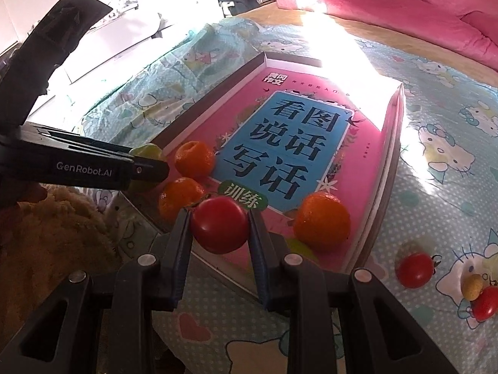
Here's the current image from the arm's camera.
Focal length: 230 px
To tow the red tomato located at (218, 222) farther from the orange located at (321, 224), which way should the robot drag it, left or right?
Left
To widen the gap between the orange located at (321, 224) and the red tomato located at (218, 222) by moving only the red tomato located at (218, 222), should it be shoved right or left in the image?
Left
